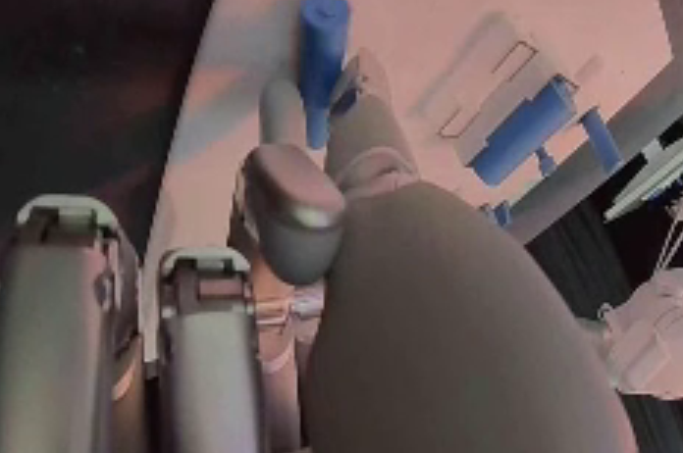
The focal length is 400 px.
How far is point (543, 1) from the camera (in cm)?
15.4
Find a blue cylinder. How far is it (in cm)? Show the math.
Location: (534, 122)
Edges: (476, 173), (569, 91)
Size in pixels = sqrt((569 - 476)^2 + (173 - 91)^2) = 124 px
Real size ≈ 6.0 cm
Depth = focal length * real size / size in pixels = 400 * 6.0 / 124 = 19.4 cm
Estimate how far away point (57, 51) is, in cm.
8.6
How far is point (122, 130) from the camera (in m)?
0.12
